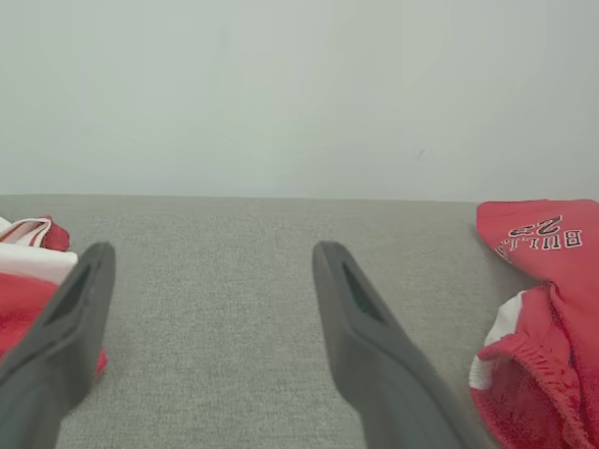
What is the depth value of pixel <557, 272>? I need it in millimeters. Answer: 321
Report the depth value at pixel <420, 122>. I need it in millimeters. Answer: 680
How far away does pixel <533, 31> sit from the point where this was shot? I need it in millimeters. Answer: 657
